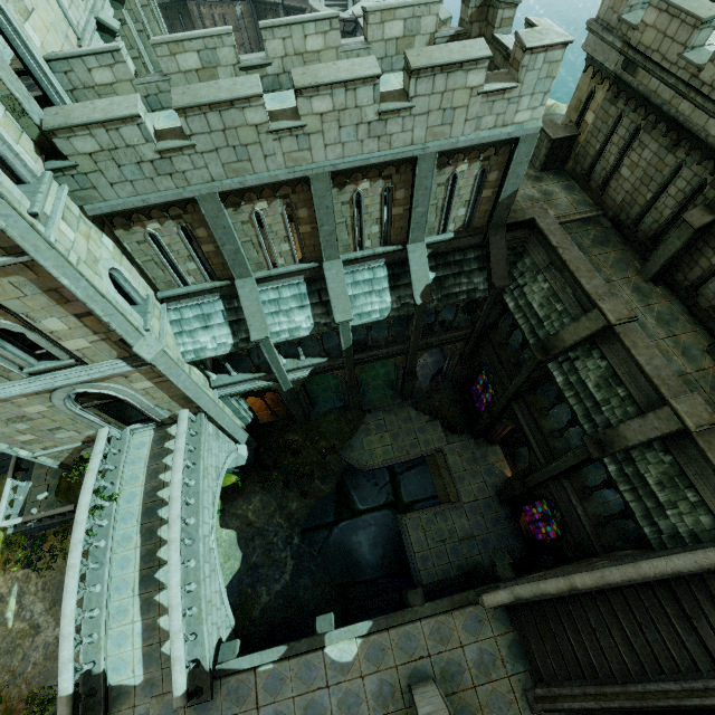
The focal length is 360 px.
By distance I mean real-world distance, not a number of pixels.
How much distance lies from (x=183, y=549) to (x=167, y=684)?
3743 millimetres

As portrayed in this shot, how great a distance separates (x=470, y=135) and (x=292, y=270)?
23.2 feet

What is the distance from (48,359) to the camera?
10945mm

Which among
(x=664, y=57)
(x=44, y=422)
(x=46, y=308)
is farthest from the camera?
(x=44, y=422)

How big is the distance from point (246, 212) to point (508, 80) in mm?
8041

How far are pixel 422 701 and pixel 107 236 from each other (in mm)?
15588

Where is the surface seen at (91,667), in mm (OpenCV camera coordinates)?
(-8094, 9417, 10859)

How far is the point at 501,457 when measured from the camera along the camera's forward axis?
20141 mm

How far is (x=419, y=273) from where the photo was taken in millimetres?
13617

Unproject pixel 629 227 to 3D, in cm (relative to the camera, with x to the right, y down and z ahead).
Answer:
(1029, -492, 1352)

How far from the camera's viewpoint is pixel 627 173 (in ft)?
43.4

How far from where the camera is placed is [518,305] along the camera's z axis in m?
14.2

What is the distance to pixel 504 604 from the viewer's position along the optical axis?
11555 mm

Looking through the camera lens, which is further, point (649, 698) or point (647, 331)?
point (647, 331)

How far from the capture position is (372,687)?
35.4 feet

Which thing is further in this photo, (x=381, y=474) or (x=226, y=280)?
(x=381, y=474)

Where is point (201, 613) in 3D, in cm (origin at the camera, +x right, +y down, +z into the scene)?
(-497, 818, 1141)

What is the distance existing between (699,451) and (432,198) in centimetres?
1052

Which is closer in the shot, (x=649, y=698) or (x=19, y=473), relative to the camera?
(x=649, y=698)

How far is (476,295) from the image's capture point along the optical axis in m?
14.9

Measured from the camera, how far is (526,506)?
1833cm

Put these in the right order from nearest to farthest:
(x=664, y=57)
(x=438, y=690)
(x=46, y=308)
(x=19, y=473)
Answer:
(x=46, y=308)
(x=438, y=690)
(x=664, y=57)
(x=19, y=473)

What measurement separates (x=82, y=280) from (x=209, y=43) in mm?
7389
